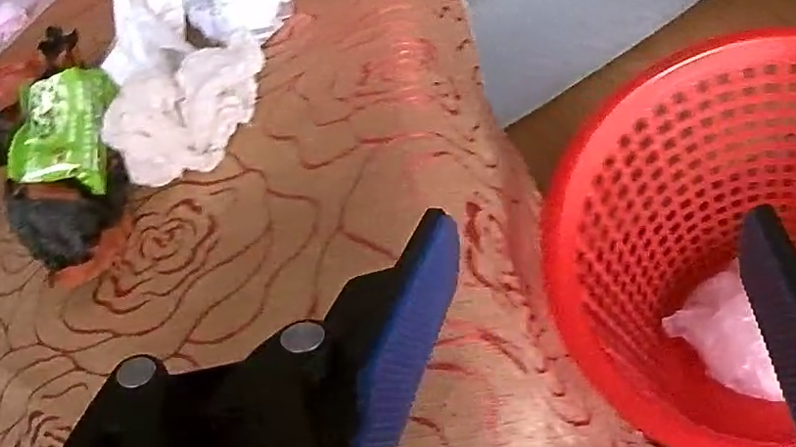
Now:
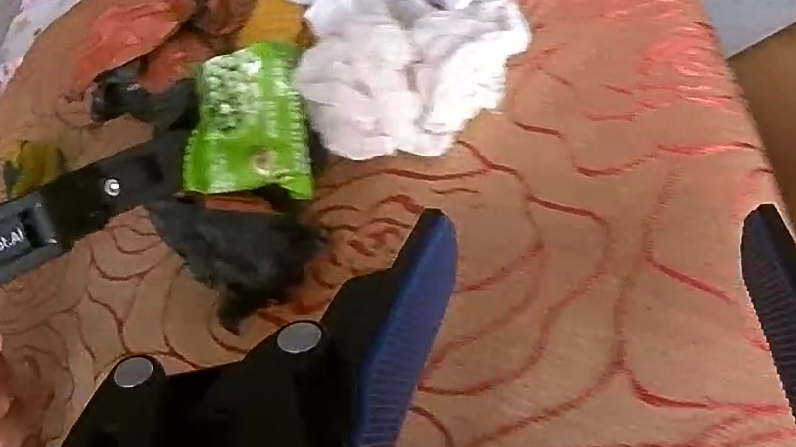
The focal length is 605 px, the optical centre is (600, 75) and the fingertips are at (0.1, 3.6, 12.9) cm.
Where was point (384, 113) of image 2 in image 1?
[165, 147]
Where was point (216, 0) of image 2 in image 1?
[62, 58]
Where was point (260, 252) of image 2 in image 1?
[72, 229]
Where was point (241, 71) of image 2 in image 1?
[54, 92]
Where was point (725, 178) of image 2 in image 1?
[403, 160]
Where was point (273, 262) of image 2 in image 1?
[80, 237]
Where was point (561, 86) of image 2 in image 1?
[302, 102]
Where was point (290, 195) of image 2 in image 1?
[89, 189]
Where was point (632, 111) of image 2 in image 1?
[348, 115]
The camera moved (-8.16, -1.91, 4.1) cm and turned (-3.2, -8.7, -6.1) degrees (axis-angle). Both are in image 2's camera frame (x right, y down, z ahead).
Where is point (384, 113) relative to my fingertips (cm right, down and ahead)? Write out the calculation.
In image 1: (165, 147)
Lens distortion: too large to triangulate
Depth ≈ 19.9 cm
Right of the camera ≈ -7.5 cm
Down from the camera ≈ 1.3 cm
From the fingertips = (right, down, depth) - fingertips = (-7.5, 1.3, 19.9) - (0.1, 3.6, 12.9) = (-7.6, -2.3, 7.0) cm
If I closed now, would that point be between the fingertips? no
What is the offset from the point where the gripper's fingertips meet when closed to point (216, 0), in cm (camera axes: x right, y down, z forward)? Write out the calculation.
In image 1: (62, 58)
Lens distortion: too large to triangulate
Depth ≈ 24.0 cm
Right of the camera ≈ -18.0 cm
Down from the camera ≈ -3.5 cm
From the fingertips = (right, down, depth) - fingertips = (-18.0, -3.5, 24.0) - (0.1, 3.6, 12.9) = (-18.1, -7.1, 11.1) cm
If I closed now, would that point be between the fingertips? no
